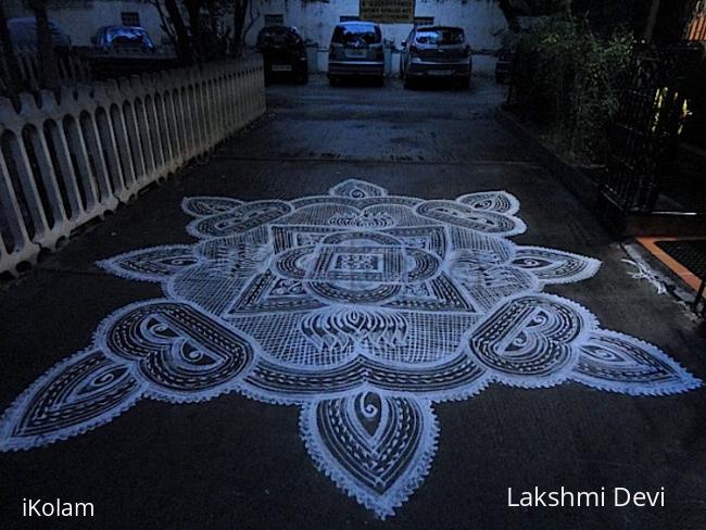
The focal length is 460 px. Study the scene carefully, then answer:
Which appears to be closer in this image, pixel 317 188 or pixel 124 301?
pixel 124 301

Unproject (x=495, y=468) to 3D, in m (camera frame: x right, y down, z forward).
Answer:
(0.49, 0.70, 1.59)

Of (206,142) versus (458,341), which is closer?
(458,341)

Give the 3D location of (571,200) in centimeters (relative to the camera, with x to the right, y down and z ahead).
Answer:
(201, -59, 425)

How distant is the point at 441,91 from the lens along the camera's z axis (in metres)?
12.0

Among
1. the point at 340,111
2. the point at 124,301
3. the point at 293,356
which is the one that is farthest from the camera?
the point at 340,111

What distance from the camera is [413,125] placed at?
7.55 metres

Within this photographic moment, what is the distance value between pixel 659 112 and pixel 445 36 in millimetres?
10027

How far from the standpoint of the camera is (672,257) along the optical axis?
3049 millimetres

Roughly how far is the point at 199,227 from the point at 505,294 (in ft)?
7.33

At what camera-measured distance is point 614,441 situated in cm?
170

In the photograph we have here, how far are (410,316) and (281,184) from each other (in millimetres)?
2524

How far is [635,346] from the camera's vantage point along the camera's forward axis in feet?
7.22

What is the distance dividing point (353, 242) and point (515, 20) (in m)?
12.8

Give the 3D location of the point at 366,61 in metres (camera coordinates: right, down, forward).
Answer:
(0.37, -5.49, 12.45)

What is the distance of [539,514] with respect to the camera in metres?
1.45

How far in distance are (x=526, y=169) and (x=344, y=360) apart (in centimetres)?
389

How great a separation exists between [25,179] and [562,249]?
348 centimetres

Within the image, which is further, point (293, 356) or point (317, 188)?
point (317, 188)

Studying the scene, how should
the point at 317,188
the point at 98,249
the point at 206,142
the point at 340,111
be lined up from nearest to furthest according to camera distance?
1. the point at 98,249
2. the point at 317,188
3. the point at 206,142
4. the point at 340,111

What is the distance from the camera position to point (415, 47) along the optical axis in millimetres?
11789

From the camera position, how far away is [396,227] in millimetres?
3508

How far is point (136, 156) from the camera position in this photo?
3977mm
